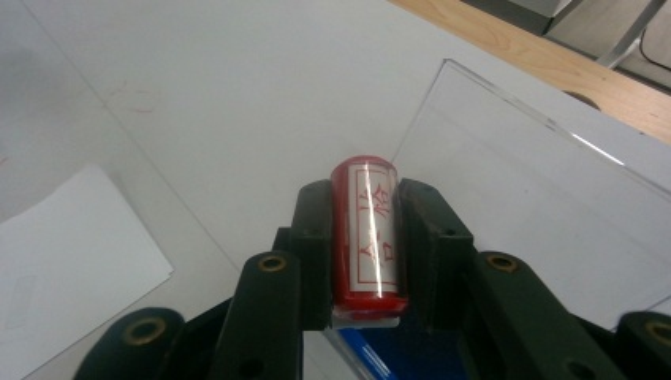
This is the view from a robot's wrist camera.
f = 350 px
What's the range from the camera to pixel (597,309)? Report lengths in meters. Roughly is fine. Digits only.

0.19

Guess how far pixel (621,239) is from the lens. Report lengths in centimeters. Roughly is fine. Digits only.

22

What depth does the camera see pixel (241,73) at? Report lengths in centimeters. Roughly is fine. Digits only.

31

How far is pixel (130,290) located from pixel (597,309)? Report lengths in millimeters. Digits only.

267

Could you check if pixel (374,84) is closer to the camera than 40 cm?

yes

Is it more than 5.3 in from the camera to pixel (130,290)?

yes

